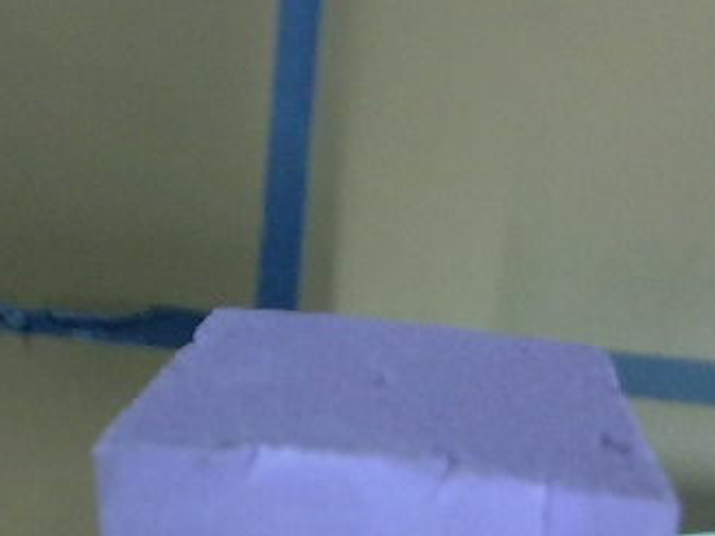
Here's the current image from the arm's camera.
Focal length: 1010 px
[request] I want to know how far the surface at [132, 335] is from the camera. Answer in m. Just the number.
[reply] 0.237
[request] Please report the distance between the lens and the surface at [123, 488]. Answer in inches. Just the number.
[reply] 4.4
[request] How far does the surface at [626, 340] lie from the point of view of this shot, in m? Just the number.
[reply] 0.236
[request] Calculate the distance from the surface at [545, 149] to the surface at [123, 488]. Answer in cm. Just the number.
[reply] 14.9
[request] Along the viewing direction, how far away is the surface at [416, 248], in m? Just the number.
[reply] 0.236
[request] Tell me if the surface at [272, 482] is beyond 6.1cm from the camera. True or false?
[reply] true
